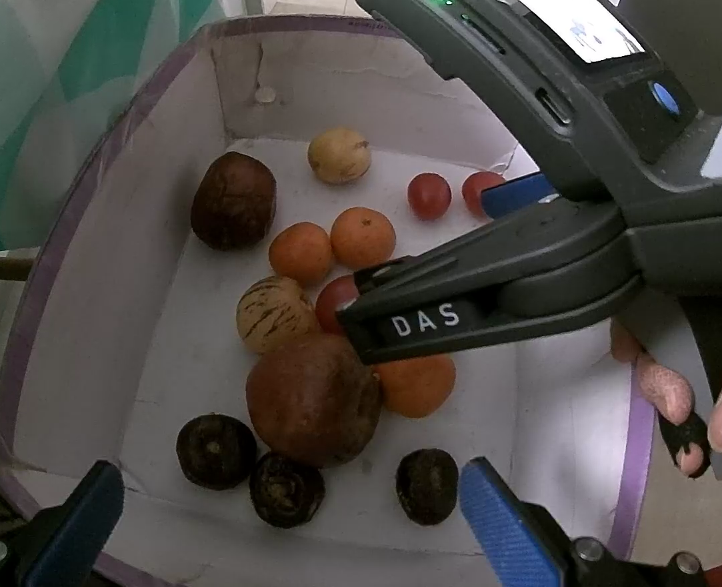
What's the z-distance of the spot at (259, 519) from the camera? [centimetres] The spot at (259, 519) sits about 19.0 centimetres away.
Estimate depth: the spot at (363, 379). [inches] About 7.5 inches from the camera.
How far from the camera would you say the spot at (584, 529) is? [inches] Roughly 5.2 inches.
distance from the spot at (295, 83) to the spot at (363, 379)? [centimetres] My estimate is 22.3 centimetres.
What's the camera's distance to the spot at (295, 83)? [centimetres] Depth: 27.9 centimetres.
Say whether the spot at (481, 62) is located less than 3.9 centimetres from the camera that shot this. No
